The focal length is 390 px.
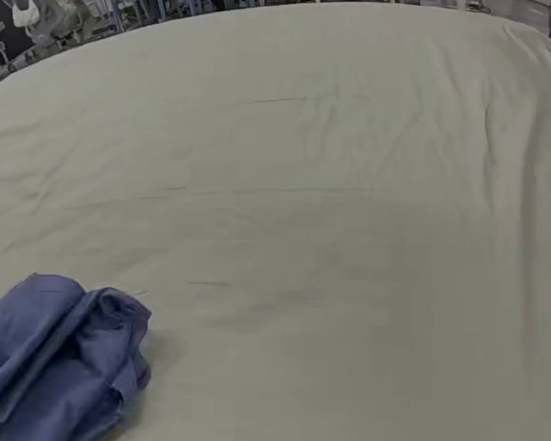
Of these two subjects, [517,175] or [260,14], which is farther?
[260,14]

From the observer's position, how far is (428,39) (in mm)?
778

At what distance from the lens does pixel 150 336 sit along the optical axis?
0.931ft

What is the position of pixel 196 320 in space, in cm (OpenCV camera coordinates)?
(-6.2, 7.6, 28.9)

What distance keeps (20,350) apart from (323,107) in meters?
0.46

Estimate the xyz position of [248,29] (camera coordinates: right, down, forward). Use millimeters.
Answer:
(-61, -499, 949)

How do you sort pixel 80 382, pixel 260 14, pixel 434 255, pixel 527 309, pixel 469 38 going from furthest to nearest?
pixel 260 14 → pixel 469 38 → pixel 434 255 → pixel 527 309 → pixel 80 382

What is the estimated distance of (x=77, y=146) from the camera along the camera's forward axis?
57.8 cm

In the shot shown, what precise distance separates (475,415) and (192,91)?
62.1cm

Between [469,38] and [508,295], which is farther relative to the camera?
[469,38]

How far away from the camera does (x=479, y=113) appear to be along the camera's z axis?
49.9 centimetres

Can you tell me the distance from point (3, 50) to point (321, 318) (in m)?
5.84

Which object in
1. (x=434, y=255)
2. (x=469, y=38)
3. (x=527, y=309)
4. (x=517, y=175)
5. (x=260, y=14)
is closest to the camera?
(x=527, y=309)

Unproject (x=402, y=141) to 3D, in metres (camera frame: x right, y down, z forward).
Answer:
(0.148, -0.099, 0.449)

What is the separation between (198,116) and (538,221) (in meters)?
0.46

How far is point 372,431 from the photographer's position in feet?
0.69

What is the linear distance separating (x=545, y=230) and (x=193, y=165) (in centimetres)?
38.5

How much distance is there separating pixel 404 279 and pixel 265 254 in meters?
0.12

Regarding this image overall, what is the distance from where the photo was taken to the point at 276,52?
2.488ft

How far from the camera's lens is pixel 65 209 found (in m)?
0.45

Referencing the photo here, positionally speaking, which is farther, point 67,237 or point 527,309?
point 67,237

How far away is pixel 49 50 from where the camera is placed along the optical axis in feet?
10.81

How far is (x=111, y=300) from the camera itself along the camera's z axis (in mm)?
254
